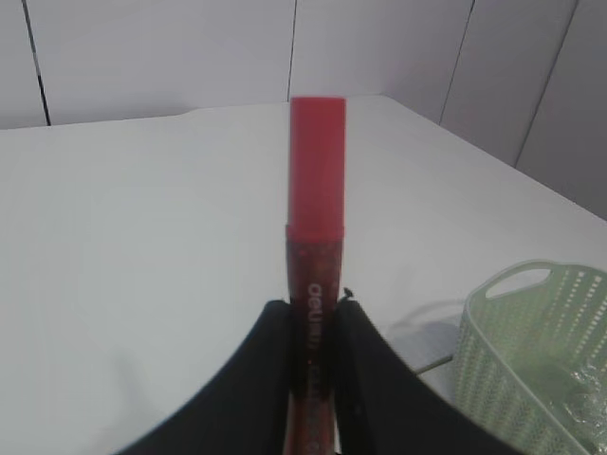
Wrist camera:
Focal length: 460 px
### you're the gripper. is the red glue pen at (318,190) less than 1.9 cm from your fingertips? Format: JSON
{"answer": false}

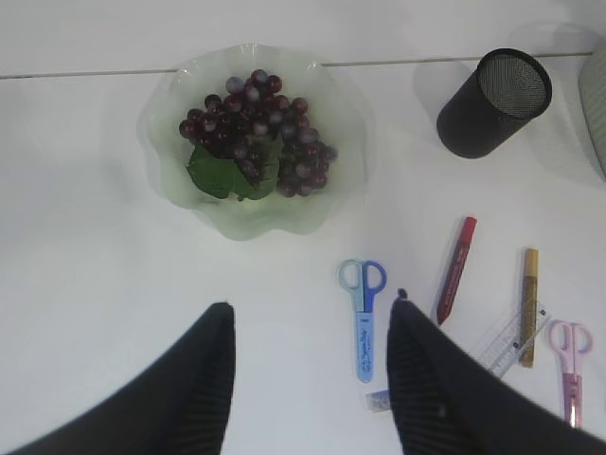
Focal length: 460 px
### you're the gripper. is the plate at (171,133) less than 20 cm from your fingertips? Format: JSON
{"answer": false}

